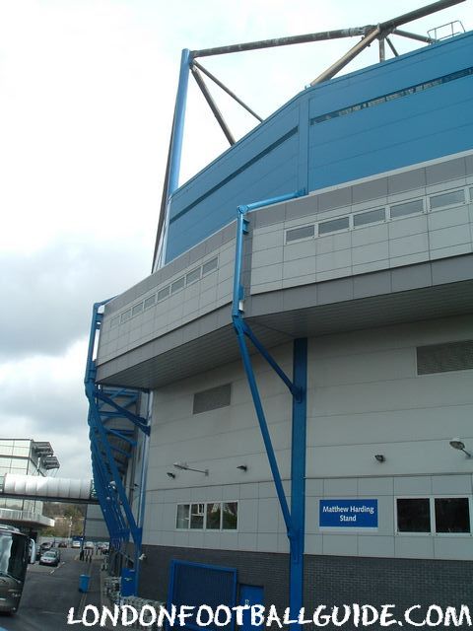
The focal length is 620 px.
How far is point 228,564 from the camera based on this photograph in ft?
65.4

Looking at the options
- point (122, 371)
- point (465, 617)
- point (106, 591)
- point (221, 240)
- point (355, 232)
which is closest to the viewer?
point (465, 617)

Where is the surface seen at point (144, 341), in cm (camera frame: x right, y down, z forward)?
(-350, 99, 2370)

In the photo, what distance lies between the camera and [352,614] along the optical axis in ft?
53.4

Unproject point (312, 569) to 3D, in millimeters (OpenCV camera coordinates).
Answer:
(2104, 6992, 17172)

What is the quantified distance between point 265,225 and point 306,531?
30.1 ft

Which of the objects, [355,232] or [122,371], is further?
[122,371]

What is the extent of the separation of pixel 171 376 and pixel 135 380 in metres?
1.96

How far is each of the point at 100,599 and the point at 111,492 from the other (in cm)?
480

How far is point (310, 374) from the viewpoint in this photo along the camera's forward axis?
1920cm

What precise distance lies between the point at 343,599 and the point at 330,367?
642 centimetres

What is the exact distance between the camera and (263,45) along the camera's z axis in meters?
31.9

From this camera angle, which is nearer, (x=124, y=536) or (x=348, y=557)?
(x=348, y=557)

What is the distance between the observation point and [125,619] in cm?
2283

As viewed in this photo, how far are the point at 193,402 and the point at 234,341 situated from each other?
4709 millimetres

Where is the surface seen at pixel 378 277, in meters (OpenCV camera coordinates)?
(3.80, -1.01, 16.61)

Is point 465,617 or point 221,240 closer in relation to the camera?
point 465,617

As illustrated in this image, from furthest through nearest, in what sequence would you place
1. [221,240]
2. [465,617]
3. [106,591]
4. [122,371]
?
[106,591]
[122,371]
[221,240]
[465,617]

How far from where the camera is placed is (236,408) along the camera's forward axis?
861 inches

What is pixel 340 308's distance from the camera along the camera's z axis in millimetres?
17406

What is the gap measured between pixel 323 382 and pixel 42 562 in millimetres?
43988

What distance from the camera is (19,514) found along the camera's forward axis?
7575cm

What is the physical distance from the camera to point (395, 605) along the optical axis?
51.5 ft
